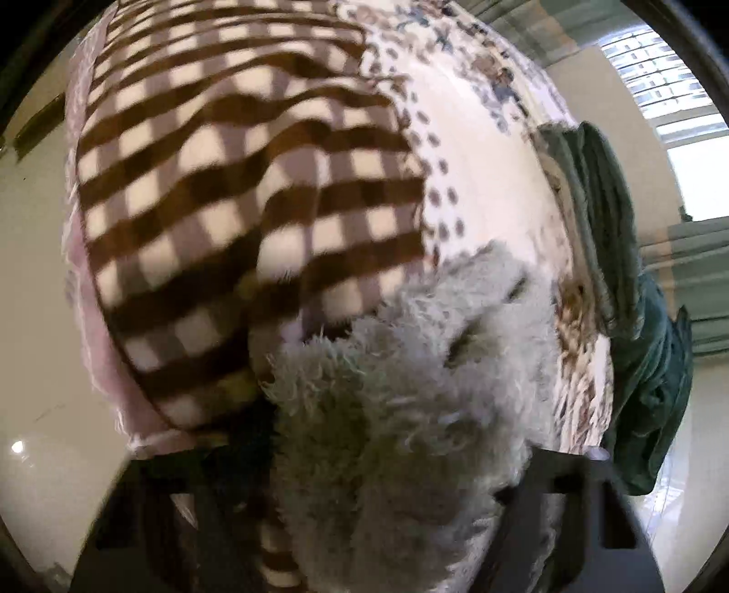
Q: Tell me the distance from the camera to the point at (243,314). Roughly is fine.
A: 0.11 m.
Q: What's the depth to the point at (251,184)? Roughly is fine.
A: 0.11 m.
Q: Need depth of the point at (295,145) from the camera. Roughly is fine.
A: 0.11 m.
